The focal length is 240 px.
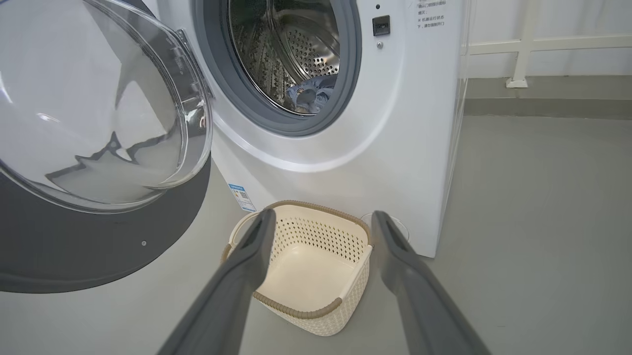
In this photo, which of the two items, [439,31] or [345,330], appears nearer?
[439,31]

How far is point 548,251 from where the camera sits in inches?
18.18

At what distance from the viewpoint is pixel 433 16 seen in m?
0.260

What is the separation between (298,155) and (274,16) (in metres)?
0.412

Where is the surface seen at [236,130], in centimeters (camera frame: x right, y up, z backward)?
(-18.1, 10.6, -56.2)

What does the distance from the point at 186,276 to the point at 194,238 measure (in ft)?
0.472

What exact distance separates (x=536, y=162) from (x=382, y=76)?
0.626 meters

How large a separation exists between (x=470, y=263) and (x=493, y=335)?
138 millimetres

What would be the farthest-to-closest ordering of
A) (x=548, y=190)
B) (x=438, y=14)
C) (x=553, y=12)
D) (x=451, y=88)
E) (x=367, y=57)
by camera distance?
(x=553, y=12), (x=548, y=190), (x=367, y=57), (x=451, y=88), (x=438, y=14)

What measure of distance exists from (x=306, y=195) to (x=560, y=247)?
53.2cm

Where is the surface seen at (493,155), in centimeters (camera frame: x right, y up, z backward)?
(54.5, 6.2, -72.7)

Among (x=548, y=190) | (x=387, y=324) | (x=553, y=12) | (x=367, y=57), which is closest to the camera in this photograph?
(x=367, y=57)

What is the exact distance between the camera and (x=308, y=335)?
0.445 metres

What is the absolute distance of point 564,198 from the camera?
1.801ft

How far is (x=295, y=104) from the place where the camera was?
1.739 feet

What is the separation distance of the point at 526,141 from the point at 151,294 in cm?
117.1

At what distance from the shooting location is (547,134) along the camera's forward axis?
0.743 m

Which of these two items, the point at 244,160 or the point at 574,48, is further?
the point at 574,48

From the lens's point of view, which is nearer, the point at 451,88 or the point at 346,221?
the point at 451,88

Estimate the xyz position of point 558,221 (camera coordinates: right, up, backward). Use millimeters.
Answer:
(534, -101, -508)

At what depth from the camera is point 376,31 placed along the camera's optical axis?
1.015 feet

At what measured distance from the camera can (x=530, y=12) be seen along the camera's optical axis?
2.413 feet

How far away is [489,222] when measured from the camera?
550 millimetres
